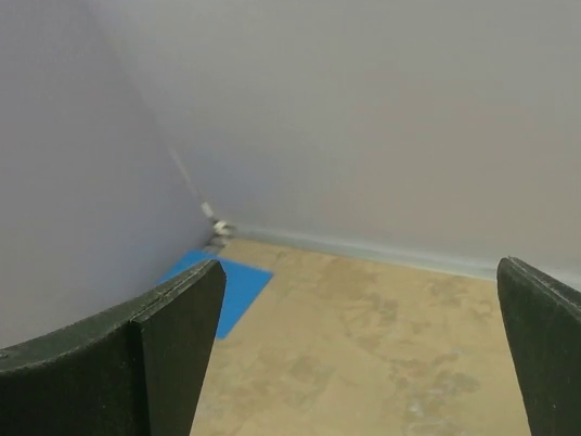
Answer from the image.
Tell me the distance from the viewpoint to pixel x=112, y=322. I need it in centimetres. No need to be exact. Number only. 10
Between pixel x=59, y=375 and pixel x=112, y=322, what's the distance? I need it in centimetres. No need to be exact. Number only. 2
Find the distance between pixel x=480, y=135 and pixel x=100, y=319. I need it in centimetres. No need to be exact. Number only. 59
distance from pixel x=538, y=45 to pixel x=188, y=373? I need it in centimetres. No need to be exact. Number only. 51
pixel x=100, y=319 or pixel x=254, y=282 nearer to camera pixel x=100, y=319
